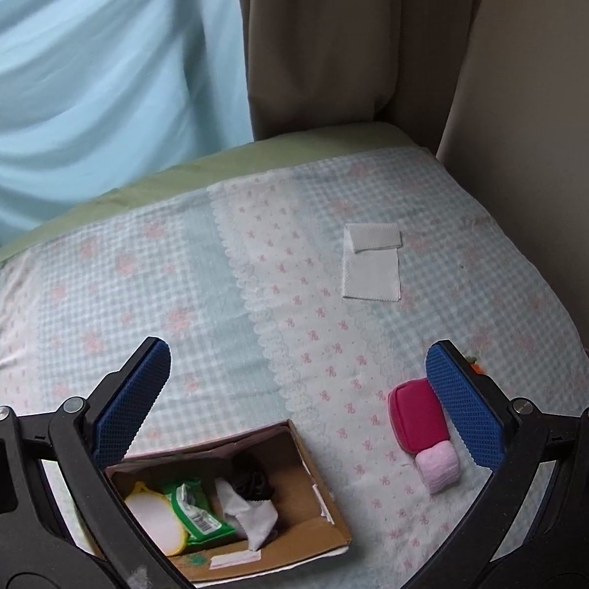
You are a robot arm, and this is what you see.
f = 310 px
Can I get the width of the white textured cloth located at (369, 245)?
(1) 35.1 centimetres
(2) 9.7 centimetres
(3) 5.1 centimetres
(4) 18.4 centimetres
2
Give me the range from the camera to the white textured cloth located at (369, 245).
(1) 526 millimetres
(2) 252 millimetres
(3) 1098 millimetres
1
